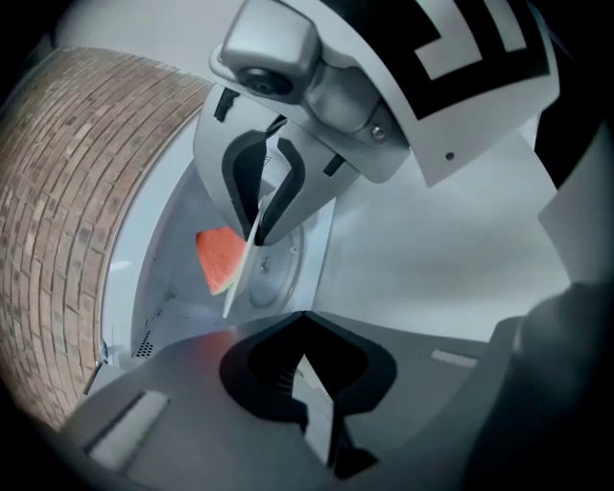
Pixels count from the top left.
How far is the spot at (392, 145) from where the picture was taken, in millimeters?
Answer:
61 mm, roughly.
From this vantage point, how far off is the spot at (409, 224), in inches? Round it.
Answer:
6 in or so.
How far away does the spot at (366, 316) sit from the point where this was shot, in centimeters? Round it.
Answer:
I'd estimate 14 cm.
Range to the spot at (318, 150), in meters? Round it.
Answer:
About 0.07 m.
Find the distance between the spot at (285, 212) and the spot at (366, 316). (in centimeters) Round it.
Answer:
Just about 14 cm.
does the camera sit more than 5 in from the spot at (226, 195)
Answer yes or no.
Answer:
no
